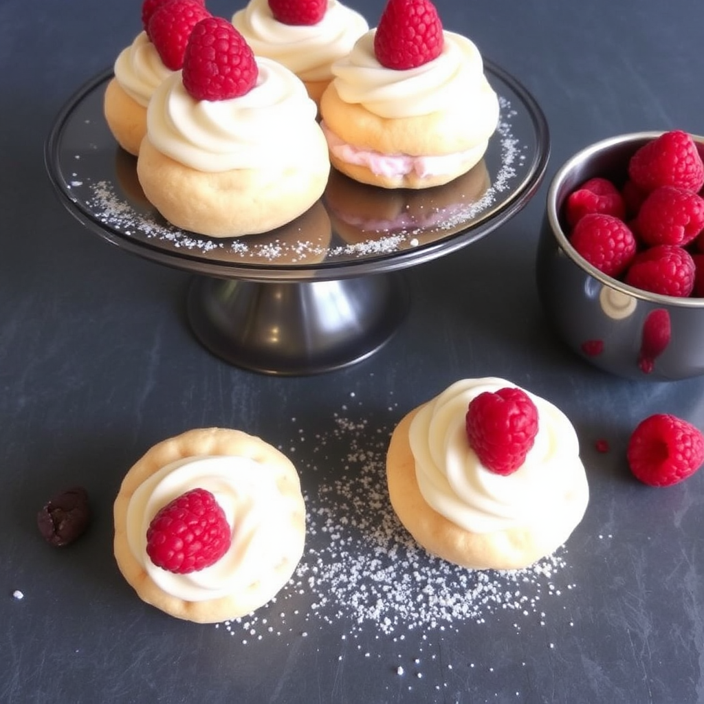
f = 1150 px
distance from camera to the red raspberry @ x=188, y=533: 13.0 inches
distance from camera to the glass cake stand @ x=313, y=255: 14.2 inches
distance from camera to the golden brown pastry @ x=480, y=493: 13.7 inches
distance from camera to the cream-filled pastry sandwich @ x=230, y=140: 13.9 inches
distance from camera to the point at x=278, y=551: 14.0 inches
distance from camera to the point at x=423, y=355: 17.5 inches
